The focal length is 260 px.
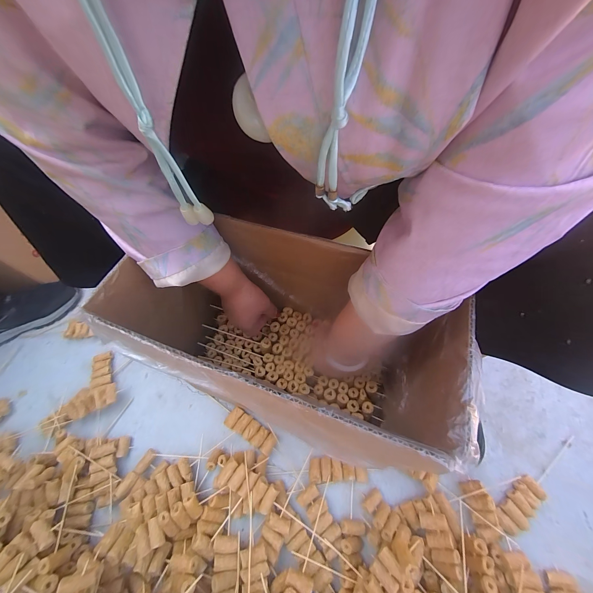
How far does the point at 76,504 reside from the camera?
44.8cm

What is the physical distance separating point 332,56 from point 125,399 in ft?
2.204

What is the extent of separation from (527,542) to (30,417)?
0.961 meters

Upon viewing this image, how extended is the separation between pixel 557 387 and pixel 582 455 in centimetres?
11.7

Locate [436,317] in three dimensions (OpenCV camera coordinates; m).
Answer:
(0.131, 0.019, 0.242)

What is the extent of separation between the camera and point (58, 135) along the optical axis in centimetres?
18.7

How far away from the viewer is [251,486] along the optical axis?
16.86 inches

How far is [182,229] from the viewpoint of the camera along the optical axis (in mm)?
286

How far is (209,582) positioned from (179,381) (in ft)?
1.071

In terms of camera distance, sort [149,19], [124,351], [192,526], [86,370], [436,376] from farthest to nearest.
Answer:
[86,370]
[192,526]
[124,351]
[436,376]
[149,19]

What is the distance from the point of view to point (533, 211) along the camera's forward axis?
0.476 feet

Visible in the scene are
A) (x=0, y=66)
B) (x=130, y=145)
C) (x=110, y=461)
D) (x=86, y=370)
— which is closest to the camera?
(x=0, y=66)

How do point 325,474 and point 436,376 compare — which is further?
point 325,474

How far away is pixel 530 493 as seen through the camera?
435 mm

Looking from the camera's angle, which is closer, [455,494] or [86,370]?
[455,494]

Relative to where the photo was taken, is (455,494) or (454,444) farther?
(455,494)

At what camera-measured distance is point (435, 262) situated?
0.627 feet

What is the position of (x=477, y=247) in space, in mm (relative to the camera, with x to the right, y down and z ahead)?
(120, -32, 171)

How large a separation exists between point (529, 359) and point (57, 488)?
0.755m

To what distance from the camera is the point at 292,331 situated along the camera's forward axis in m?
0.484

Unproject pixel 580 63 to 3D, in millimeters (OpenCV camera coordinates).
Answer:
(116, -95, 106)

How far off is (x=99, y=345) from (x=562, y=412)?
1.012m

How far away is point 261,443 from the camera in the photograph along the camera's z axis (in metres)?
0.485
